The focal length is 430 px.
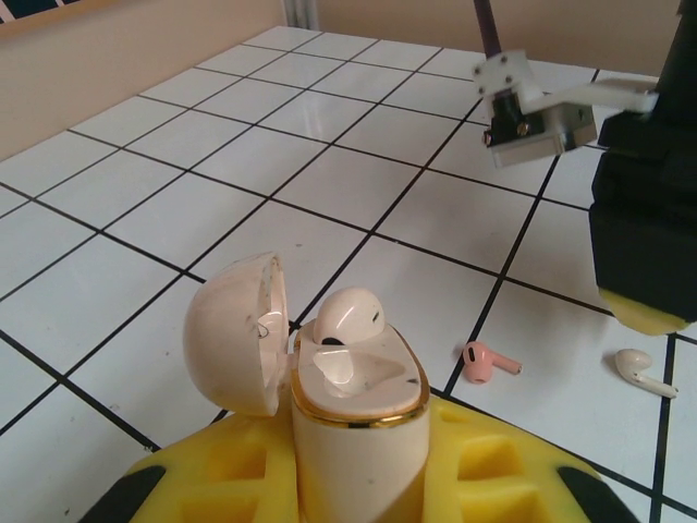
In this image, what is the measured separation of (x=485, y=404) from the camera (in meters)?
0.23

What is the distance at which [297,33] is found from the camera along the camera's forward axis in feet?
2.25

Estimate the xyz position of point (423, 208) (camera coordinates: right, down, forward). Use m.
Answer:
(0.062, -0.044, 0.347)

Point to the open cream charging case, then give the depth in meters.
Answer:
(354, 426), 0.059 meters

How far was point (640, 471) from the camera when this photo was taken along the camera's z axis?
0.20m

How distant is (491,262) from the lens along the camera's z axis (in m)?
0.30

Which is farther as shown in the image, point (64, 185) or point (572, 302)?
point (64, 185)

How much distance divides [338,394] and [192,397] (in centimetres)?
20.3

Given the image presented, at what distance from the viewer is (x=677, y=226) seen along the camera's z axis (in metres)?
0.16

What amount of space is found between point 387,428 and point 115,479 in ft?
0.69

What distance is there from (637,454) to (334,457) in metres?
0.21

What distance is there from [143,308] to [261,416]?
0.25 metres

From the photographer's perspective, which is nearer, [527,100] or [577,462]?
[577,462]

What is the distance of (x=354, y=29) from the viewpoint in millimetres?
718

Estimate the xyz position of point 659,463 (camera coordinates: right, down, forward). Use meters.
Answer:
(0.147, 0.094, 0.200)

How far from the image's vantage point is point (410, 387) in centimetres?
6.5

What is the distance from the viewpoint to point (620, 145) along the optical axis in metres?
0.15

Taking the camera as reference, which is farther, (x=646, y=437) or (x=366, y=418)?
(x=646, y=437)
